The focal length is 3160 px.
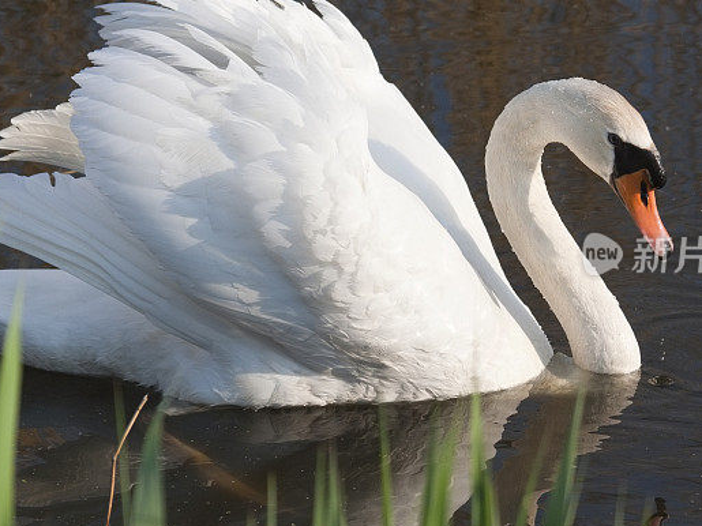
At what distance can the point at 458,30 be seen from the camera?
691 inches

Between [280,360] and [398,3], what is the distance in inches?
278

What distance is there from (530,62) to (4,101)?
2788mm

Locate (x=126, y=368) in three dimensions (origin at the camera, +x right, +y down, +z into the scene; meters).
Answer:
(-0.86, 0.40, 12.02)

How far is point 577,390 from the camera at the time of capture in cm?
1195

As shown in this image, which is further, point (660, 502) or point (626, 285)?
point (626, 285)

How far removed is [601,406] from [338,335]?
4.56 ft

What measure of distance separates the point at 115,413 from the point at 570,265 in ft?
6.26

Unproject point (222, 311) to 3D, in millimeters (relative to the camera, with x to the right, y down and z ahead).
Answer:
(-442, 167, 10897)

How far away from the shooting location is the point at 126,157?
1061 centimetres

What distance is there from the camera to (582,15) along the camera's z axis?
17.7 m

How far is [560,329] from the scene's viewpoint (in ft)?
43.5

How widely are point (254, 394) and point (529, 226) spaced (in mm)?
1567

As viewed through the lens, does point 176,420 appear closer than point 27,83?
Yes

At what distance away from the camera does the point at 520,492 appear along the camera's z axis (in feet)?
35.5

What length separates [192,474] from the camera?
1109 cm

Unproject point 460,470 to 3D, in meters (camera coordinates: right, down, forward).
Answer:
(0.38, 0.72, 10.92)

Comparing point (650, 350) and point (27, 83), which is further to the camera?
point (27, 83)

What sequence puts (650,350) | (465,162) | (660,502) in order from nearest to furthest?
(660,502) → (650,350) → (465,162)

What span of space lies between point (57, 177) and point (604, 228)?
3.28 metres

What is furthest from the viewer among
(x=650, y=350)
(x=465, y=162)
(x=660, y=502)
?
(x=465, y=162)

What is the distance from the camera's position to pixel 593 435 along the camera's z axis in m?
11.3

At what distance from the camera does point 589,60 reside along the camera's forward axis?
657 inches
